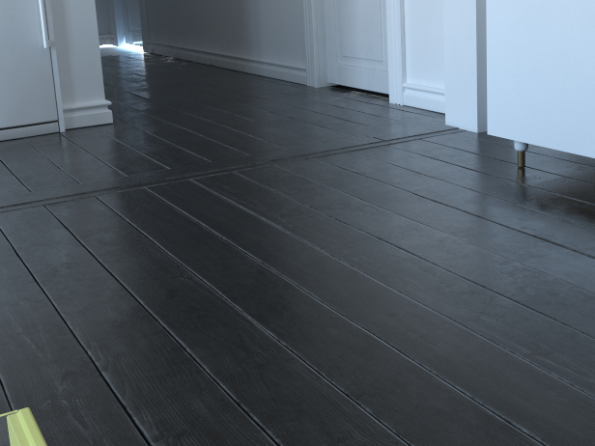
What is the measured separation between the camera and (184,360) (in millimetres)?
1716

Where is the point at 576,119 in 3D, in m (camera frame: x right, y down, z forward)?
(0.87, -0.32, 2.63)

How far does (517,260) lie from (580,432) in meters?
0.80

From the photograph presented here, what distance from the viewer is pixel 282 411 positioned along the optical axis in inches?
59.2

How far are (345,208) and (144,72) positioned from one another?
4098mm

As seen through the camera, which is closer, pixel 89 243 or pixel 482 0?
pixel 89 243

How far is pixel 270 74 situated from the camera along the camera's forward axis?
18.7 feet

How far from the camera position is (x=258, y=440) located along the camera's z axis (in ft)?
4.67

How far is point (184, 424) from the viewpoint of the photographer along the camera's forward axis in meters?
1.49

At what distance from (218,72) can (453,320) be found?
461cm

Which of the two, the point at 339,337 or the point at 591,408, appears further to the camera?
the point at 339,337

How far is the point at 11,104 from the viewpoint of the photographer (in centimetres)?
403

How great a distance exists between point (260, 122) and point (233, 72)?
6.75ft

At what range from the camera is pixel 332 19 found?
5.00 meters

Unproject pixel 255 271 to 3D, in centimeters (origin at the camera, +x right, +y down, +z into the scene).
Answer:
(-11, 12, 217)

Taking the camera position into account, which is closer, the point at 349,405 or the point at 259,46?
the point at 349,405

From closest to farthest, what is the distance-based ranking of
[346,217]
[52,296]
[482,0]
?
[52,296], [346,217], [482,0]

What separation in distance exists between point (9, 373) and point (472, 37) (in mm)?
2478

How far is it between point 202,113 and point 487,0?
2.01 m

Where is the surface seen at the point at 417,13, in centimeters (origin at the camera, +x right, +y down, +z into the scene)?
(60, -105, 416)

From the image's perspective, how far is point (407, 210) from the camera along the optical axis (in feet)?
8.52

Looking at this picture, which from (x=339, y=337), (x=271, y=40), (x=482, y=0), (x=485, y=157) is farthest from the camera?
(x=271, y=40)

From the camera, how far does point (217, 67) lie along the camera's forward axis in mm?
6494
